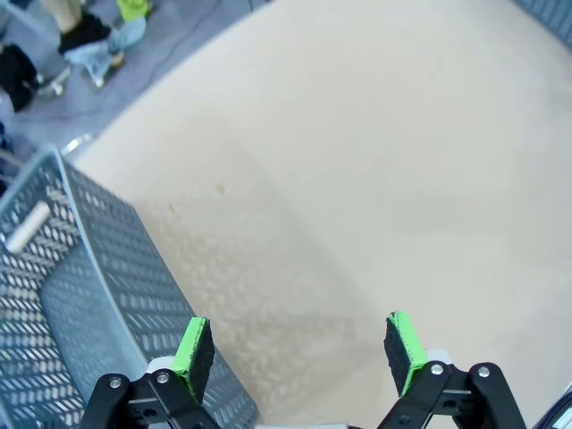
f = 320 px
In this picture, how far from the camera is the table seen at (375, 161), in m? -> 0.308 metres.
the basket seen at (72, 286) further than 0.26 metres from cam
True or false? -> True.
From where this photo was taken, how far away is pixel (407, 94), in m? -> 0.319 metres.
what is distance between the basket seen at (72, 286) and the table seen at (375, 161)
[m] -> 0.378 metres.
Does pixel (510, 383) fall at a range of less than 0.4 metres from the camera? True or false? -> True.
